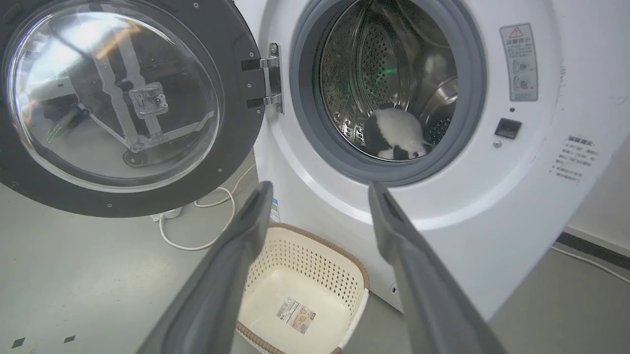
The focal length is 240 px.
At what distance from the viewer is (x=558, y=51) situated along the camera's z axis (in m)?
0.220

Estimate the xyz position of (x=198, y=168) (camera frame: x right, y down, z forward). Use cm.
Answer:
(-23.6, -1.5, 49.4)

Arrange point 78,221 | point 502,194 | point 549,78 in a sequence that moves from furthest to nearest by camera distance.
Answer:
point 78,221
point 502,194
point 549,78

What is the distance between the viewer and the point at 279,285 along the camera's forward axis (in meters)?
0.634

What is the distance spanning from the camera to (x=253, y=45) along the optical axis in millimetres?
448

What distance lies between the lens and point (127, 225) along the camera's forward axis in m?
0.832

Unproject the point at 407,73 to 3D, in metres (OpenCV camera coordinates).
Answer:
(0.275, -0.298, 0.693)

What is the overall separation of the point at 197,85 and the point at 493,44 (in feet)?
1.339

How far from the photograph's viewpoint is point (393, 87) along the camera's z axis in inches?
28.58

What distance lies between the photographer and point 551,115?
244 mm

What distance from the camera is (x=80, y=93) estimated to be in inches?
12.85

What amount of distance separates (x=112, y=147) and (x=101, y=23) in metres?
0.176

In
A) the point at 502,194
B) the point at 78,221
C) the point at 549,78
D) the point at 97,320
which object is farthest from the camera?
the point at 78,221

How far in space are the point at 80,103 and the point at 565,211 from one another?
0.644 meters

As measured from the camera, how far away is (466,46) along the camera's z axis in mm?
274

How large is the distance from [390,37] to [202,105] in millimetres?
556

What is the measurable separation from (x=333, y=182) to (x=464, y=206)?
256mm

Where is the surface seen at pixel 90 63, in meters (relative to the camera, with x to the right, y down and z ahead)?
(-0.307, -0.156, 0.318)

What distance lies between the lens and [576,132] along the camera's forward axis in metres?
0.229

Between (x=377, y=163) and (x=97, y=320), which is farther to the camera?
(x=97, y=320)

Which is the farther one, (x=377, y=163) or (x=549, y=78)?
(x=377, y=163)

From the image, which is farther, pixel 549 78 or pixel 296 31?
pixel 296 31

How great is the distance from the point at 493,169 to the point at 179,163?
0.484 metres
